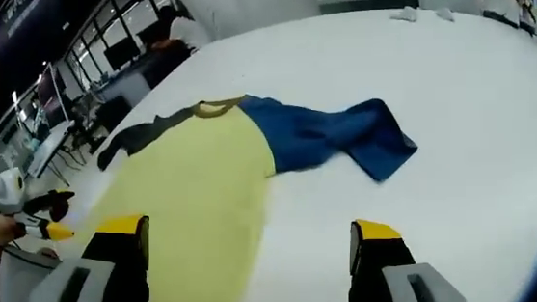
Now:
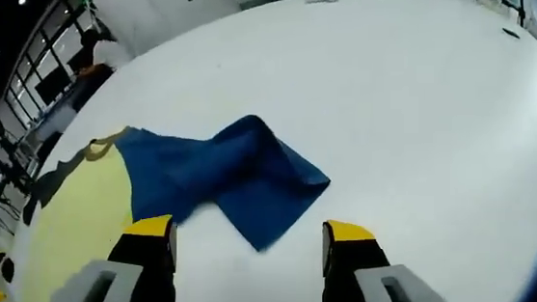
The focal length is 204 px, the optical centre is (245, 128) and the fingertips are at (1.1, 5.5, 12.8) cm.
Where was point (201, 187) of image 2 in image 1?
[340, 142]
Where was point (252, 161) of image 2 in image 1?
[372, 131]
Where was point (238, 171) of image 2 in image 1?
[364, 136]
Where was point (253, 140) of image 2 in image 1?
[377, 116]
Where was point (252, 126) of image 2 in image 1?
[376, 107]
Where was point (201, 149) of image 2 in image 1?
[334, 117]
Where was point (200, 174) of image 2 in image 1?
[337, 134]
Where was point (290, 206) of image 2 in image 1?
[392, 162]
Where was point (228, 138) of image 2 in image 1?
[358, 112]
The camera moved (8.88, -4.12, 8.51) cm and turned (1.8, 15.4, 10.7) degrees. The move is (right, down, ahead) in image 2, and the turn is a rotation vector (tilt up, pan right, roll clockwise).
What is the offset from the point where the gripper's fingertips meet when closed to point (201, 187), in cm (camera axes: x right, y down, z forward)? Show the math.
Match in image 1: (340, 142)
Lens distortion: too large to triangulate
Depth by eye ≈ 16.3 cm
Right of the camera ≈ -3.7 cm
Down from the camera ≈ 4.9 cm
From the fingertips = (right, down, depth) − fingertips = (-3.7, 4.9, 16.3) − (1.1, 5.5, 12.8) = (-4.8, -0.6, 3.5) cm
Between the fingers? no
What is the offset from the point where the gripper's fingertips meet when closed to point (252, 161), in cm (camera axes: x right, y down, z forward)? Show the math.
Match in image 1: (372, 131)
Lens distortion: too large to triangulate
Depth by eye ≈ 16.9 cm
Right of the camera = (x − centre x) × depth / focal length = (252 − 245) × 16.9 / 204 = 0.6 cm
Down from the camera = (y − centre y) × depth / focal length = (161 − 128) × 16.9 / 204 = 2.7 cm
From the fingertips = (right, down, depth) − fingertips = (0.6, 2.7, 16.9) − (1.1, 5.5, 12.8) = (-0.5, -2.8, 4.1) cm
Between the fingers? no
